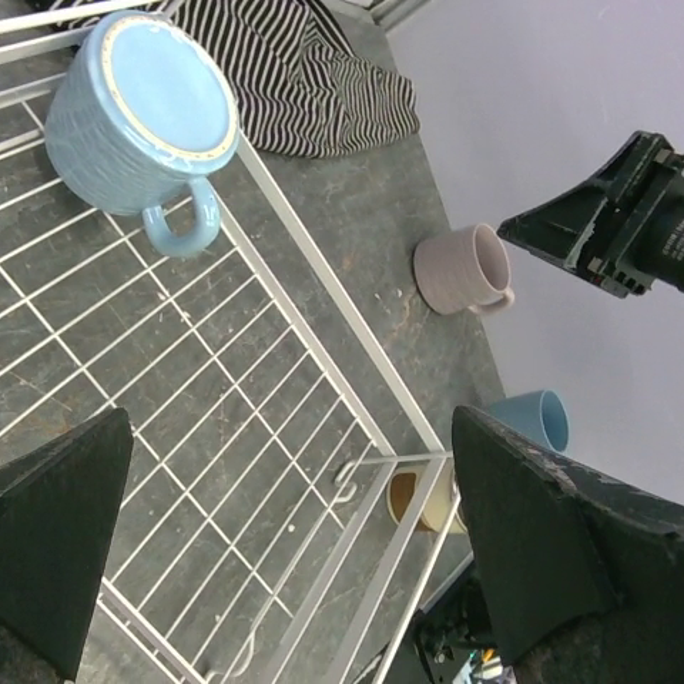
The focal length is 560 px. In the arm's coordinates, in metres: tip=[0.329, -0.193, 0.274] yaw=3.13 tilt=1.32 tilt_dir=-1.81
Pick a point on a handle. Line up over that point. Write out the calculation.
Handle: pixel (171, 245)
Where the gripper would land: (1, 486)
Error right in the picture ≈ 0.059 m
Error up in the picture ≈ 0.153 m
Picture right, in the arm's axes = (cos(yaw), sin(yaw)) = (cos(3.13), sin(3.13)) = (-1.000, 0.012)
Picture up, in the arm's axes = (-sin(yaw), cos(yaw)) = (-0.012, -1.000)
Move = error right * picture right + error up * picture up = 0.059 * (-1.000, 0.012) + 0.153 * (-0.012, -1.000) = (-0.061, -0.152) m
New position = tip + move = (0.329, -0.193) + (-0.061, -0.152) = (0.268, -0.345) m
Length of the move = sqrt((-0.061)^2 + (-0.152)^2) = 0.164 m
Lined up to begin with (within 0.02 m)? 0.164 >= 0.02, so no
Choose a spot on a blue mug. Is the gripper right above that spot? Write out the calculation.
Blue mug: pixel (143, 120)
Where the gripper would land: (1, 486)
Error right in the picture ≈ 0.006 m
Error up in the picture ≈ 0.187 m
Picture right, in the arm's axes = (cos(yaw), sin(yaw)) = (cos(3.13), sin(3.13)) = (-1.000, 0.012)
Picture up, in the arm's axes = (-sin(yaw), cos(yaw)) = (-0.012, -1.000)
Move = error right * picture right + error up * picture up = 0.006 * (-1.000, 0.012) + 0.187 * (-0.012, -1.000) = (-0.008, -0.187) m
New position = tip + move = (0.329, -0.193) + (-0.008, -0.187) = (0.321, -0.380) m
Length of the move = sqrt((-0.008)^2 + (-0.187)^2) = 0.187 m
Lined up (within 0.02 m)? 0.187 >= 0.02, so no
